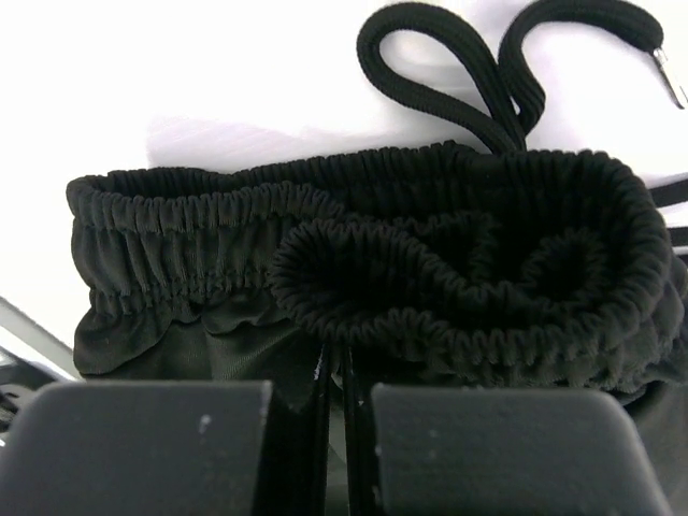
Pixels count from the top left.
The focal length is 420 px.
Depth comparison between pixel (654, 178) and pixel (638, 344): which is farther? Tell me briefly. Of pixel (654, 178) and pixel (638, 344), the more remote from the camera is pixel (654, 178).
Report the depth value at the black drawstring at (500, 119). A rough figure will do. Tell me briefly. From where the picture was taken, the black drawstring at (500, 119) is about 10 centimetres away.
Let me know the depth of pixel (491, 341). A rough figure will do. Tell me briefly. The depth of pixel (491, 341) is 8 centimetres.
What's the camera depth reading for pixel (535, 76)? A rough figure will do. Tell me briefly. From the viewpoint of this photo, pixel (535, 76) is 10 centimetres away.
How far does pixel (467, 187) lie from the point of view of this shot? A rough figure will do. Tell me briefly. From the viewpoint of this photo, pixel (467, 187) is 10 centimetres away.
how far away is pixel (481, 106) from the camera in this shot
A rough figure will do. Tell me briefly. Measured from the camera, pixel (481, 106) is 10 centimetres away.
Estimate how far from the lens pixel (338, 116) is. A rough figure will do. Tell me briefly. Pixel (338, 116) has a depth from the camera of 11 centimetres.
